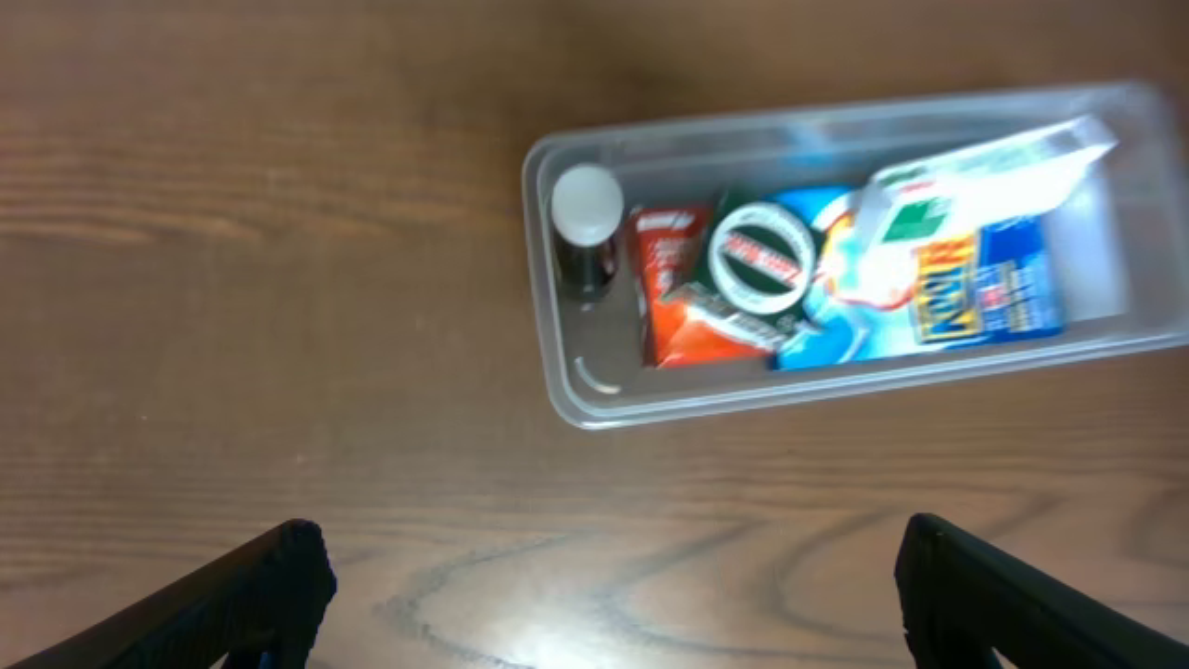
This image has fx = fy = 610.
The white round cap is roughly 2.9cm across.
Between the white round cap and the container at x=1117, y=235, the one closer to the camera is the white round cap.
